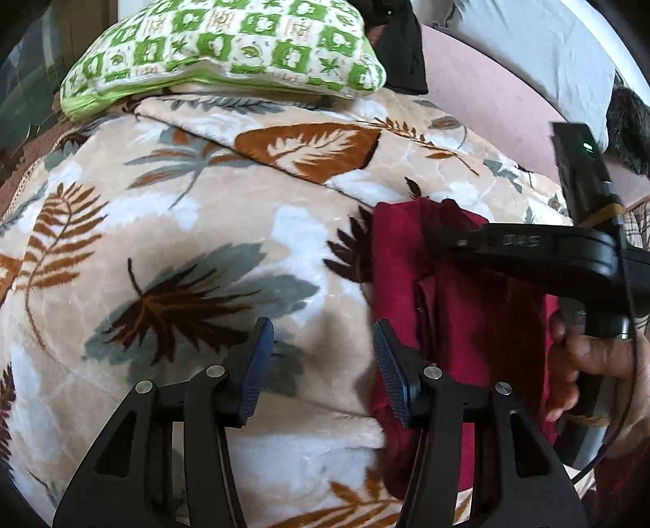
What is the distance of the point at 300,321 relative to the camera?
15.9 cm

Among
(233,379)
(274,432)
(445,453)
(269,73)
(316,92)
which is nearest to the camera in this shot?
(445,453)

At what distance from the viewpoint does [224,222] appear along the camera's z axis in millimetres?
187

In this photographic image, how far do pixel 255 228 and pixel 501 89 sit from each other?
0.52m

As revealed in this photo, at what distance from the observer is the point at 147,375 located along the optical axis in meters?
0.12

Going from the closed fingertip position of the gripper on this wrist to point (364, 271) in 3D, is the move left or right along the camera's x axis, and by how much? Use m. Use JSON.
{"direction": "right", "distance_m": 0.033}

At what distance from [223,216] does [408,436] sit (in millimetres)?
208

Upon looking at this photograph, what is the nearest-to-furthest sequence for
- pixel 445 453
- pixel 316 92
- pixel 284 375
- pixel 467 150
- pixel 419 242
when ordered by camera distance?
pixel 445 453 → pixel 284 375 → pixel 419 242 → pixel 316 92 → pixel 467 150

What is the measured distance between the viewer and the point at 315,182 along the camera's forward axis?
224 millimetres

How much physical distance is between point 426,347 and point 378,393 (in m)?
0.04

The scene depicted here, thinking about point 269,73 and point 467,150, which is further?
point 467,150

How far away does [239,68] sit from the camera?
0.22 m

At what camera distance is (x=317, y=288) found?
0.573 feet

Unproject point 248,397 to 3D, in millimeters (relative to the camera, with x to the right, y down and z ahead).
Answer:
(-24, 43, 72)

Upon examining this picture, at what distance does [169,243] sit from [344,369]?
0.16 metres

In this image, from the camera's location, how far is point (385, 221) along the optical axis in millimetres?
188

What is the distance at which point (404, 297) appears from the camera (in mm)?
162

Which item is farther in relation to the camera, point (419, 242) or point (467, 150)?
point (467, 150)

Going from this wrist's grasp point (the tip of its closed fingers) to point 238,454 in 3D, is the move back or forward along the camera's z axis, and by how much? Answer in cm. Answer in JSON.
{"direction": "back", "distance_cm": 2.7}

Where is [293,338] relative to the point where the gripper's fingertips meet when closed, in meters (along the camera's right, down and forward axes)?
(-0.018, 0.011, 0.022)

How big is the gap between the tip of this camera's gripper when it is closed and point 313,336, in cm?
2.9

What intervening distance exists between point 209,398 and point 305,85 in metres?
0.33

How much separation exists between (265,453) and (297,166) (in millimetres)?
228

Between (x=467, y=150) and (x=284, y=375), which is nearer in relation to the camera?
(x=284, y=375)

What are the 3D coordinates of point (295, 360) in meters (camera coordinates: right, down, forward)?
(-0.016, 0.058, 0.147)

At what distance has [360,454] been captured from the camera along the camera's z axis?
121 millimetres

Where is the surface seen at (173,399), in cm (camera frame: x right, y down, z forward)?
(-4.9, 4.4, 6.4)
